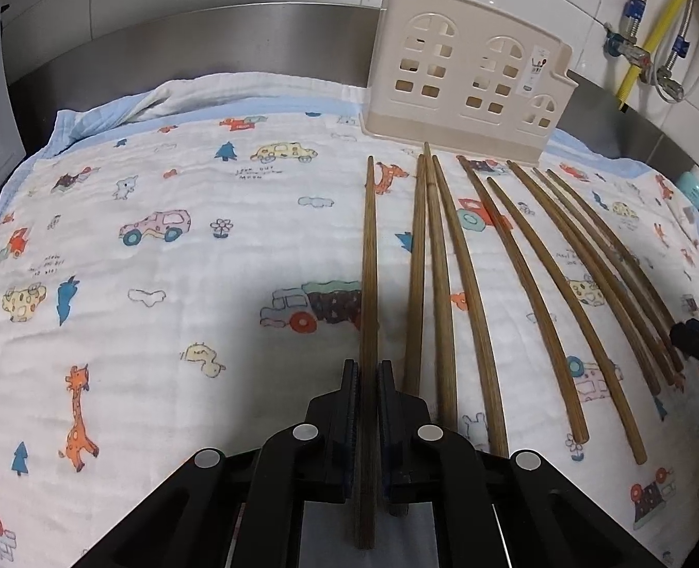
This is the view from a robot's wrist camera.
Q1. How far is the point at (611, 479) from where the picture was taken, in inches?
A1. 3.8 inches

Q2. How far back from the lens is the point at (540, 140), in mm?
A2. 254 millimetres

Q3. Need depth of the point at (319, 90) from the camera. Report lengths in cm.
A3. 29.2 centimetres

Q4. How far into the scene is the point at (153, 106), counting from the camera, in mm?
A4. 255 millimetres

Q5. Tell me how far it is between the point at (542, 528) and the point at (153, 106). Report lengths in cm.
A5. 40.7 centimetres

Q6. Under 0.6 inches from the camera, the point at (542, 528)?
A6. no

